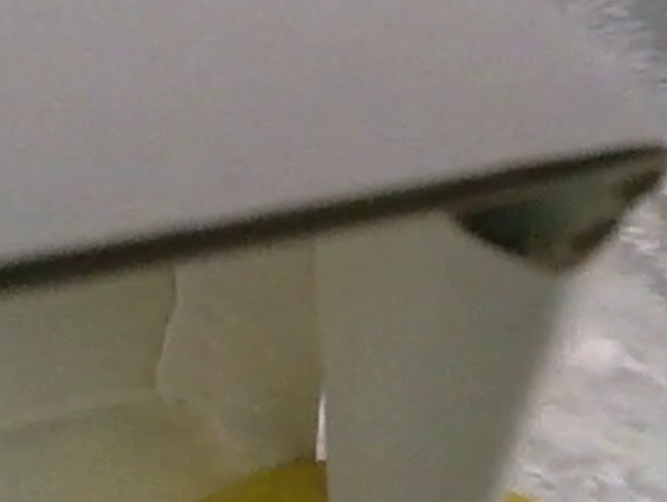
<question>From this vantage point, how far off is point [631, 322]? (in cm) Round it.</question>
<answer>16 cm</answer>
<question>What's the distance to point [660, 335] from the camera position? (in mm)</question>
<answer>162 mm</answer>
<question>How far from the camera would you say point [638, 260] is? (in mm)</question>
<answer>158 mm</answer>
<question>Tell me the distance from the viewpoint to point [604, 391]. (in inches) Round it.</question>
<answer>6 in</answer>
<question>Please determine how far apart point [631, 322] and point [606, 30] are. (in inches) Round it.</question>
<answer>2 in</answer>
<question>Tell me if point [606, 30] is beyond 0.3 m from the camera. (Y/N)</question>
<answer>N</answer>
